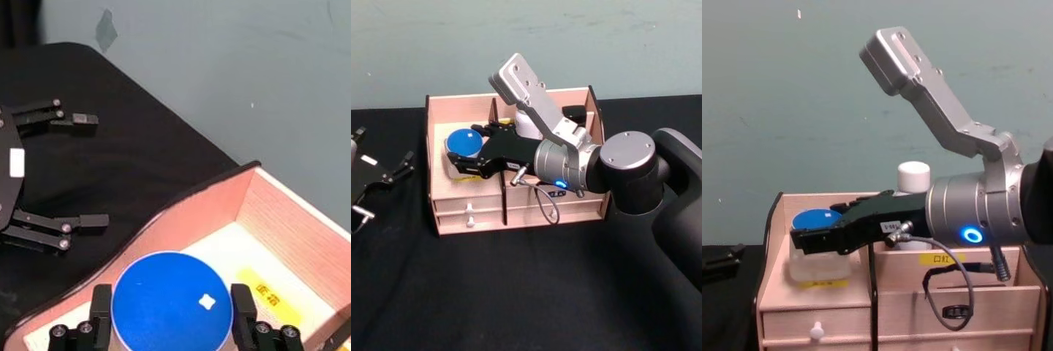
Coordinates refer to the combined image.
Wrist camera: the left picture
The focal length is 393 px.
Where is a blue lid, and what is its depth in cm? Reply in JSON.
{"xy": [171, 309], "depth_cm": 15.1}
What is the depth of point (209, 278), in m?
0.159
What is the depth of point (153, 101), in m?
0.608
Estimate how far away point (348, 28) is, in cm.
35.3
